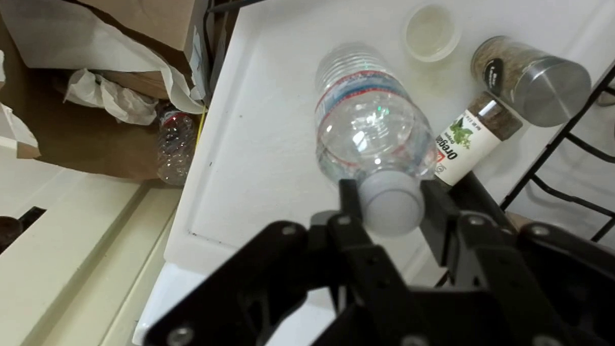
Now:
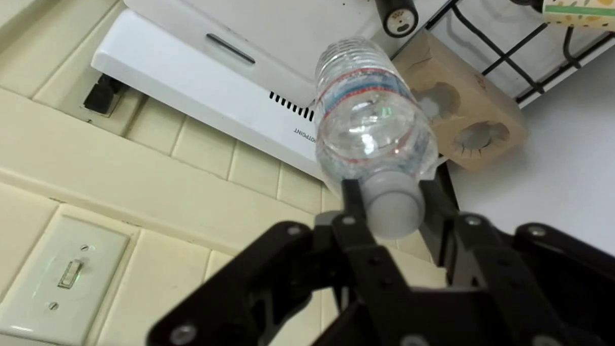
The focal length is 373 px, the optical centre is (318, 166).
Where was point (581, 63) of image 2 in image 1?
out of view
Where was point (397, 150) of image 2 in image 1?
moved
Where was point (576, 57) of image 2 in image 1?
out of view
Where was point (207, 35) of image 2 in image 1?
hidden
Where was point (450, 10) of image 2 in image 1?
[528, 180]
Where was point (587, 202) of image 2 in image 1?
out of view
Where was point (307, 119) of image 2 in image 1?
hidden
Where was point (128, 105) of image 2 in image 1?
out of view
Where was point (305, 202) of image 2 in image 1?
out of view
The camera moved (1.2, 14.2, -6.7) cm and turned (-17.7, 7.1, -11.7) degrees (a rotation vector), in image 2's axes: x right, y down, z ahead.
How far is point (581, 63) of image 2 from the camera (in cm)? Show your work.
Same point in image 1: out of view, so can't triangulate
Depth: about 56.9 cm
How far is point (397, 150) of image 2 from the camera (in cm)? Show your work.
Same point in image 1: it moved, so can't triangulate
Depth: about 17.0 cm
